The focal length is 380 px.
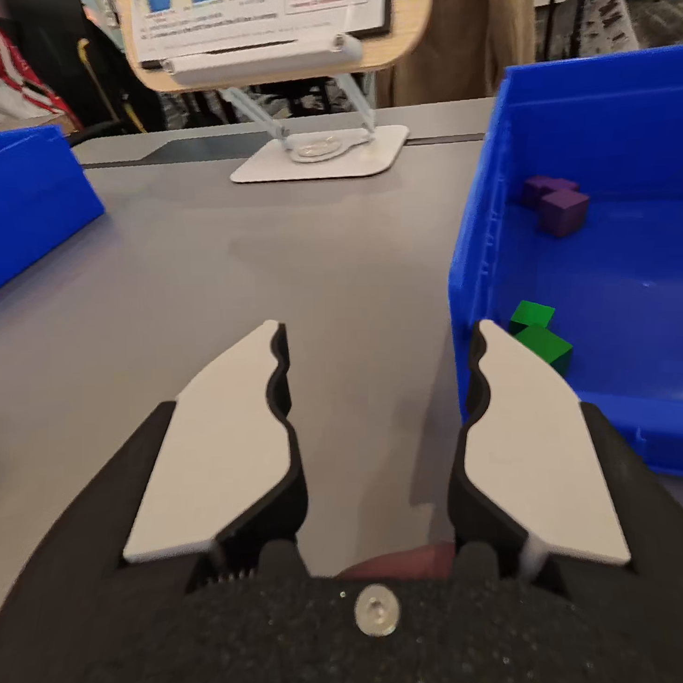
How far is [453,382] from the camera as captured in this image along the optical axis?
0.716ft

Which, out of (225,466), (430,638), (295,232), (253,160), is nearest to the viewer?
(430,638)

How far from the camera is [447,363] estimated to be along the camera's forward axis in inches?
9.00

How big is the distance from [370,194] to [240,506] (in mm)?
407

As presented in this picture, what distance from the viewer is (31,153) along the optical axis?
0.454 meters

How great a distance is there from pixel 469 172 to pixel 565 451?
41.0cm

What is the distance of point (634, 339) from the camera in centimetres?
20.5

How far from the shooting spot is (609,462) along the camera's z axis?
2.69 inches

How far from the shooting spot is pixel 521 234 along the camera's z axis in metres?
0.304

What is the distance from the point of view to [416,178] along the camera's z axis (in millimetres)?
426

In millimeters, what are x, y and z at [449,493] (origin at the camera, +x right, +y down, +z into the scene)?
(23, 32, 75)

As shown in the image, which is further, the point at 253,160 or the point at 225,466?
the point at 253,160

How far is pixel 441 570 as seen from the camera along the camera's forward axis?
0.151 m

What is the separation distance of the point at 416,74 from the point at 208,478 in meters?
1.854

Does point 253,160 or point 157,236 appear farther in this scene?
point 253,160

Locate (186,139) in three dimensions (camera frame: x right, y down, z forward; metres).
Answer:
(-0.279, -0.374, 0.743)

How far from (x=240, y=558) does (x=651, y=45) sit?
4.715m
